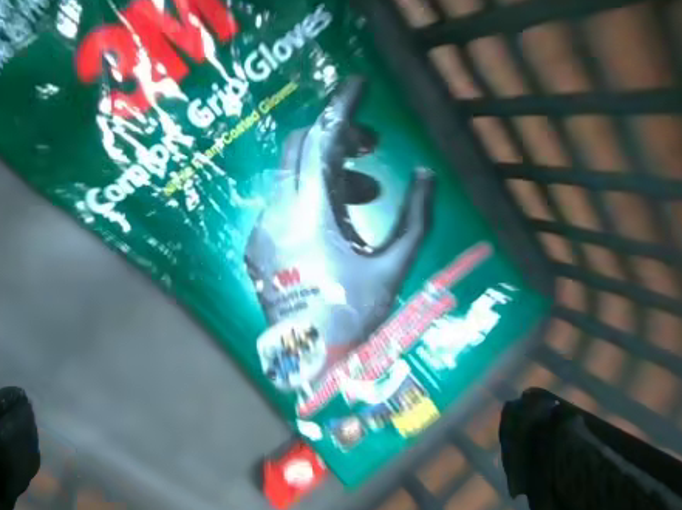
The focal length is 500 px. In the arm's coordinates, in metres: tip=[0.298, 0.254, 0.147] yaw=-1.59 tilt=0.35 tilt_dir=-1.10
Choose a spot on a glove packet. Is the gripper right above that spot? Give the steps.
Glove packet: pixel (243, 204)
Going straight down, the gripper lands at: (181, 233)
Offset right in the picture: about 0.027 m
Offset up in the picture: about 0.012 m
Picture right, in the arm's axes = (cos(yaw), sin(yaw)) = (cos(-1.59), sin(-1.59)) = (-0.019, -1.000)
Picture up, in the arm's axes = (-sin(yaw), cos(yaw)) = (1.000, -0.019)
Move = offset right * picture right + offset up * picture up = 0.027 * (-0.019, -1.000) + 0.012 * (1.000, -0.019) = (0.011, -0.027) m
Goal = tip + move = (0.298, 0.254) + (0.011, -0.027) = (0.309, 0.227) m
Length of the move = sqrt(0.011^2 + (-0.027)^2) = 0.029 m
Lined up (within 0.02 m)? 0.029 >= 0.02, so no
